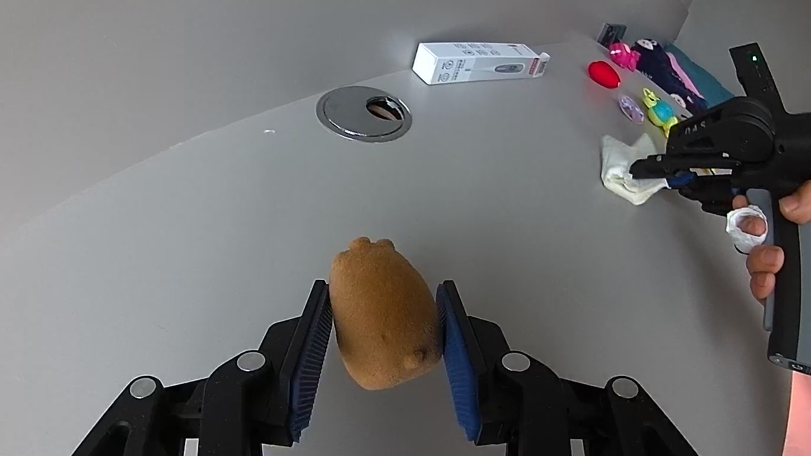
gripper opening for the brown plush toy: 3.1 cm.
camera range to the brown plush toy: 10.2 cm.
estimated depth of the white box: 28.0 cm.
